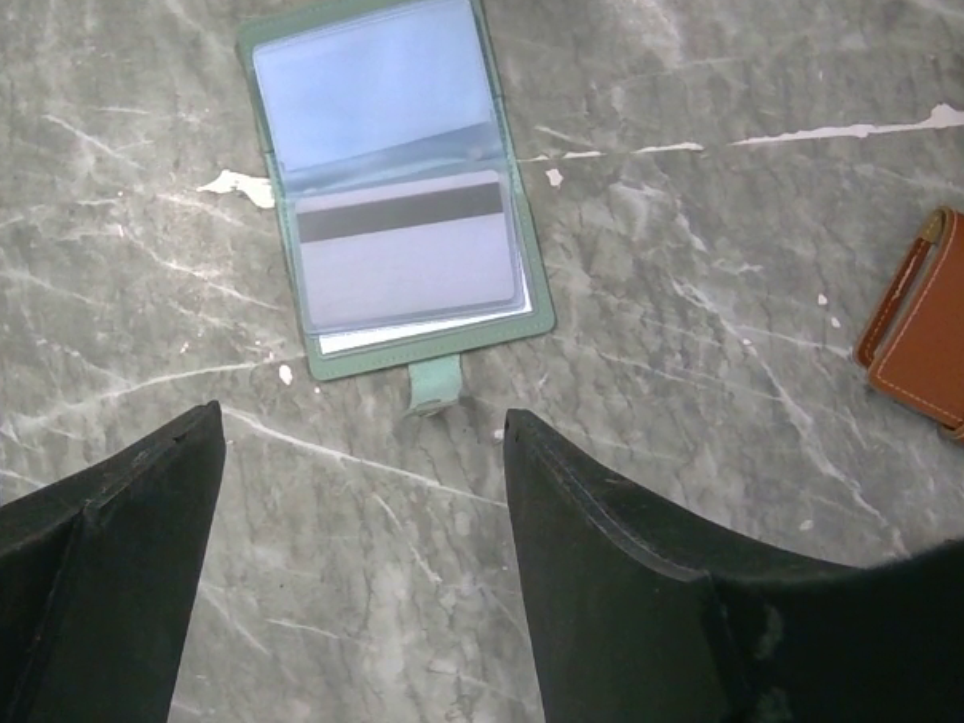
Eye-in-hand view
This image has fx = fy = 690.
Which direction and how far sideways to align the fingertips with the brown wallet? Use a full sentence.
To be in line with the brown wallet, the fingertips should slide 22.4 centimeters right.
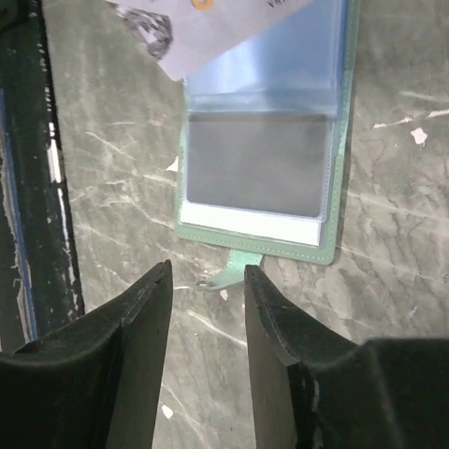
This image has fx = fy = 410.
Which direction and how far sideways to align the fingertips with the thin whitish credit card? Use a full sentence.
To be in line with the thin whitish credit card, the fingertips should slide 0.8 centimeters left.
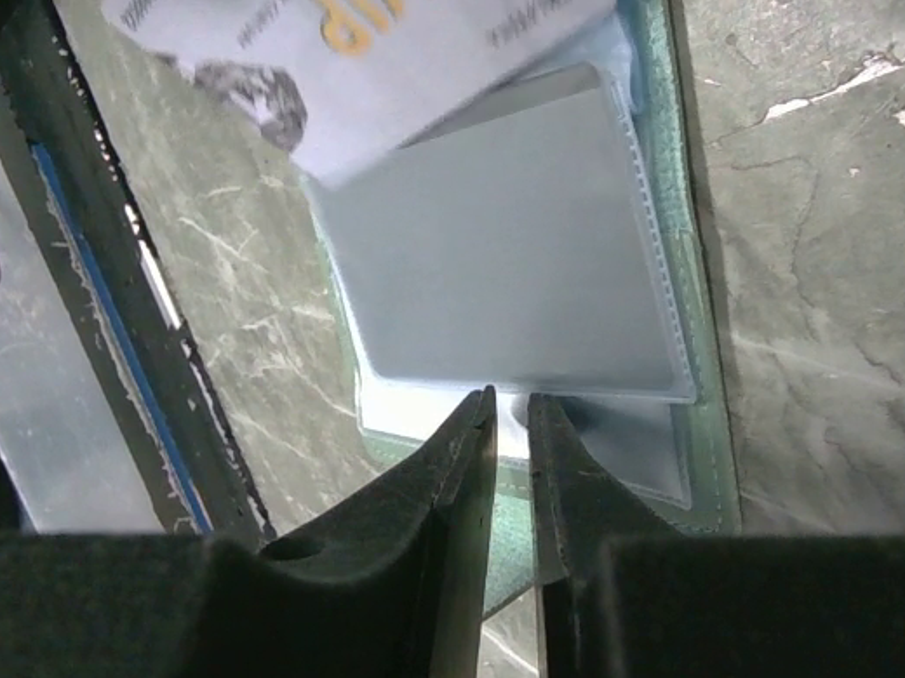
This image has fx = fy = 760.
Which direction and how far sideways to align the fingertips with the thin whitish credit card? Use a full sentence.
To be in line with the thin whitish credit card, the fingertips should slide 2.0 centimeters left.
